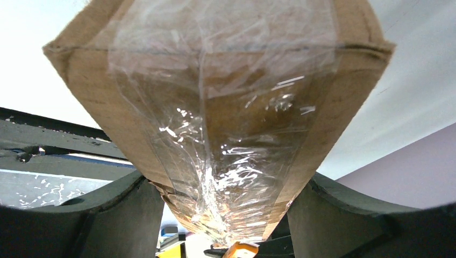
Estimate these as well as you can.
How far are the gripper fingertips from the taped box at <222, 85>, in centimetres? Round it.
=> 10 cm.
